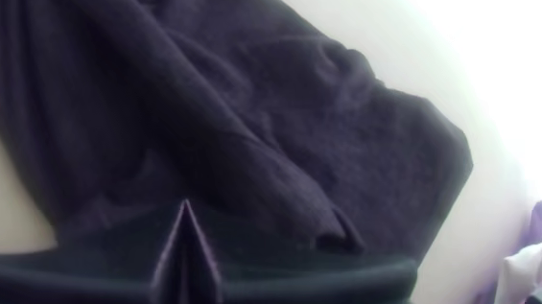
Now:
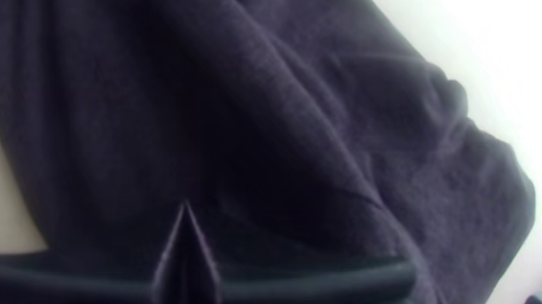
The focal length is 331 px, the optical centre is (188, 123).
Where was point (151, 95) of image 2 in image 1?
[97, 87]
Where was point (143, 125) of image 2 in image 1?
[93, 107]
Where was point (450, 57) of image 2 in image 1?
[361, 32]
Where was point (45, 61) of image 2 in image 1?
[25, 73]
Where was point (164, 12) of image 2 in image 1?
[102, 30]
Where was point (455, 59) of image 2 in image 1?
[367, 34]
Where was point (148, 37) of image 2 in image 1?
[93, 48]
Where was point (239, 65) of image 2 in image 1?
[149, 58]
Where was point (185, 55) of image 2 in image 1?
[117, 57]
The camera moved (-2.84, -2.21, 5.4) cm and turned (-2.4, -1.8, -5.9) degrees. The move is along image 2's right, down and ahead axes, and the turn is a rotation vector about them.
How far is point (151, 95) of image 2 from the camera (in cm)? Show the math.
In image 1: (97, 87)
Lens distortion: small
Without the rotation = (97, 87) rotated by (2.4, 1.8, 5.9) degrees = (112, 65)
Shift in x = 112 - 151 = -39 px
Pixels from centre = 112 - 188 = -76 px
Depth = (focal length * move right - pixels from centre * move ahead) / shift = (331 * (-2.84) - (-76) * 5.4) / (-39) = (-940.04 - (-410.4)) / (-39) = -529.64 / (-39) = 13.6 cm
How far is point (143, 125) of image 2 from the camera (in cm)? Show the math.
In image 1: (93, 107)
Lens distortion: small
Without the rotation = (93, 107) rotated by (2.4, 1.8, 5.9) degrees = (107, 84)
Shift in y = 84 - 125 = -41 px
Pixels from centre = 84 - 123 = -39 px
Depth = (focal length * move down - pixels from centre * move ahead) / shift = (331 * (-2.21) - (-39) * 5.4) / (-41) = (-731.51 - (-210.6)) / (-41) = -520.91 / (-41) = 12.7 cm
